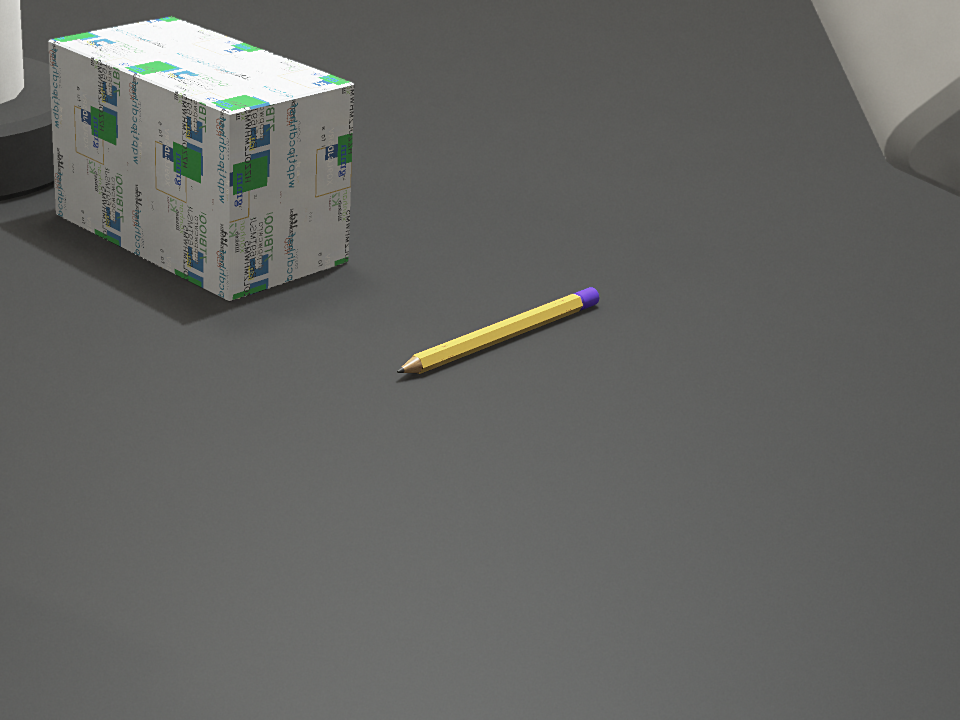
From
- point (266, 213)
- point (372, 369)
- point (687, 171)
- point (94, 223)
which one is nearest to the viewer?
point (372, 369)

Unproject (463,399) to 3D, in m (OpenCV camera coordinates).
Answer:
(-0.006, 0.014, 0.647)

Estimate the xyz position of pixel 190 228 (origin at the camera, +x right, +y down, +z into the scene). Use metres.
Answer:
(-0.116, -0.053, 0.713)

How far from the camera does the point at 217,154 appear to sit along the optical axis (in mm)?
687

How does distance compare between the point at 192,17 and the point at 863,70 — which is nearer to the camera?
the point at 863,70

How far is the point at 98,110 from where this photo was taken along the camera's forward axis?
28.89 inches

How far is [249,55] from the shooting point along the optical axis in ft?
2.43

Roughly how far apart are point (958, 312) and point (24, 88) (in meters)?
0.43

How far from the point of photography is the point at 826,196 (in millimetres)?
863

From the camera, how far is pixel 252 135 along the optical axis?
2.254ft

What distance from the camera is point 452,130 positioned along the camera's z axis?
91.6cm

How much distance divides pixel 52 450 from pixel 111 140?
184 mm

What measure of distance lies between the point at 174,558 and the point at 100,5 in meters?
0.62

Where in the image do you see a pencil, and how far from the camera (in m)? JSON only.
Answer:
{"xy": [500, 332], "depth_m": 0.688}

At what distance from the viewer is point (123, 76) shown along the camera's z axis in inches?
28.15

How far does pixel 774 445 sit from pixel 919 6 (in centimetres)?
31.8

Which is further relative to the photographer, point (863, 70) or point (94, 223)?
point (94, 223)

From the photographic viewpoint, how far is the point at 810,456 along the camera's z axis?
2.050 ft
